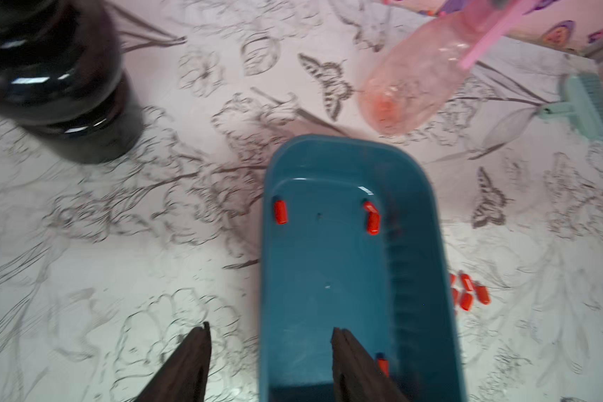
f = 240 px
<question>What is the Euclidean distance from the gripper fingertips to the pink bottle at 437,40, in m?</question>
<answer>The straight-line distance between the gripper tips and the pink bottle at 437,40 is 0.265 m.</answer>
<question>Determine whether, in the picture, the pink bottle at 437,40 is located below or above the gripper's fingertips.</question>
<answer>The pink bottle at 437,40 appears above the gripper's fingertips in the picture.</answer>
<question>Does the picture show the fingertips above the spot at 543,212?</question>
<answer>No.</answer>
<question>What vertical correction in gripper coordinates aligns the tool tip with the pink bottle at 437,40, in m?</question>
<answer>The up/down offset of the pink bottle at 437,40 from the tool axis, in the tool frame, is 0.117 m up.</answer>
